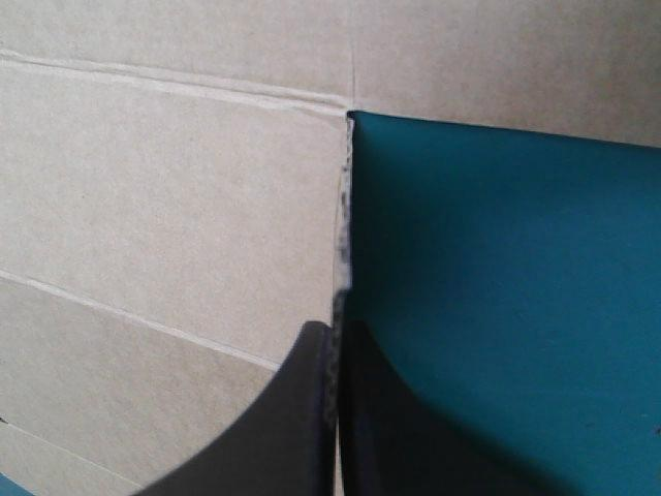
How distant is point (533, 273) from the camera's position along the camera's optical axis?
146 millimetres

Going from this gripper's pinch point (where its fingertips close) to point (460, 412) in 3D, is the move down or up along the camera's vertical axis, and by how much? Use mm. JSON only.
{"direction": "down", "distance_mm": 35}

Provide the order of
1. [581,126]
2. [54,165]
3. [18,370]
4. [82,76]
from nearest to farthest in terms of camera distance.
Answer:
[581,126]
[82,76]
[54,165]
[18,370]

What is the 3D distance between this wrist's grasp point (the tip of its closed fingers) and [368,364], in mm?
27

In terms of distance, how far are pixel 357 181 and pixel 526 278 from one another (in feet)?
0.18

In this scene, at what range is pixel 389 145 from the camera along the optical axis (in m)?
0.15

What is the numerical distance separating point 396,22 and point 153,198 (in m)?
0.12

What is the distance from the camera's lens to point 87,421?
0.998ft

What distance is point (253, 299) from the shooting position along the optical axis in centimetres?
19.7

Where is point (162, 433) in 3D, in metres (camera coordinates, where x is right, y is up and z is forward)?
(-0.088, -0.111, 0.273)

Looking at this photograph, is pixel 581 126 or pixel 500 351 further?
pixel 500 351

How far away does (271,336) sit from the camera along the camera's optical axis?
20.3 centimetres

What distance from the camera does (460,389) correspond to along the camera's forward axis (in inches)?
6.99

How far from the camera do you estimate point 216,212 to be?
185mm

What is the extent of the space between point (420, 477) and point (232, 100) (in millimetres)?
127

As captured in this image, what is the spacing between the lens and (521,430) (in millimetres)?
175

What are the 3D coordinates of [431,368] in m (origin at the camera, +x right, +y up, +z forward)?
(0.036, -0.051, 0.179)

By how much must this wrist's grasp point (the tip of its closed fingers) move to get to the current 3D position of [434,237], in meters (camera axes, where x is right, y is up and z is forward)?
(0.030, 0.028, 0.031)

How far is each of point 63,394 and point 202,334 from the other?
0.14 meters

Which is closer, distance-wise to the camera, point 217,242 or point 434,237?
point 434,237

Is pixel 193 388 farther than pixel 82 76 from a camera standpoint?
Yes

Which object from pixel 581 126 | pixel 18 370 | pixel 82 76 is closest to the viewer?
pixel 581 126

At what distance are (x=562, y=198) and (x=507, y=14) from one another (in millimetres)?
48

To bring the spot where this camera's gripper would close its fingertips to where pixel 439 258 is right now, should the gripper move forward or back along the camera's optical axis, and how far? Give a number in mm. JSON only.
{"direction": "forward", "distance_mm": 34}

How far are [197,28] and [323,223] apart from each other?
0.07 meters

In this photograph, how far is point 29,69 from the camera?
19.2 cm

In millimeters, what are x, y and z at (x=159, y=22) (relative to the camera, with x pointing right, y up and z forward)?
(-52, 62, 159)
